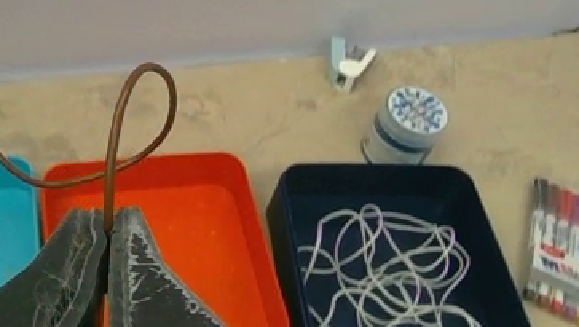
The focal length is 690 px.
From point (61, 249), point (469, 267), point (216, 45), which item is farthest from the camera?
point (216, 45)

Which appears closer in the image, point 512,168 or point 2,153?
point 2,153

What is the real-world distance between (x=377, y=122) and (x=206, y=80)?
186 mm

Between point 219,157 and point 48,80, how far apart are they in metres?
0.217

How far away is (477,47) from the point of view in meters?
0.890

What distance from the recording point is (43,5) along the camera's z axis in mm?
629

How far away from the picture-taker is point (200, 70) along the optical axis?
759 millimetres

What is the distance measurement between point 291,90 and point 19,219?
33.0 cm

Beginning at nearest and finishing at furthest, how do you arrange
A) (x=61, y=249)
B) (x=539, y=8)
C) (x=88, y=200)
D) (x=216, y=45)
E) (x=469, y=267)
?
(x=61, y=249), (x=88, y=200), (x=469, y=267), (x=216, y=45), (x=539, y=8)

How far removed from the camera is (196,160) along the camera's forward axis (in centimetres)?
63.1

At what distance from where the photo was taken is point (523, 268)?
709mm

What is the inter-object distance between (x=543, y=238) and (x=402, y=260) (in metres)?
0.145

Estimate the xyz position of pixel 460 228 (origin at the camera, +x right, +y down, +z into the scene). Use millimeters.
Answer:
(153, 59, 691)

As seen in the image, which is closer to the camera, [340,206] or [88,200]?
[88,200]

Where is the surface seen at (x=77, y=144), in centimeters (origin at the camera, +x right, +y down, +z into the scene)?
(-21.2, -1.8, 66.2)

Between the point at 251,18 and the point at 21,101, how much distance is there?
0.859 ft

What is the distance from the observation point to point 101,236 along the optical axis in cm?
11.7

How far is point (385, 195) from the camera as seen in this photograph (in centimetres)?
71.0

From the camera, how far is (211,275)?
24.35 inches

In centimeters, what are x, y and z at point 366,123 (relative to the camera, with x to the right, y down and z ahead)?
(7.8, -4.4, 77.2)

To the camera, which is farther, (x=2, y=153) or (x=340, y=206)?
(x=340, y=206)

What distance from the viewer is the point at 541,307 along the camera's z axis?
2.256 ft

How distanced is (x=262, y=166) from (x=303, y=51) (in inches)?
7.12
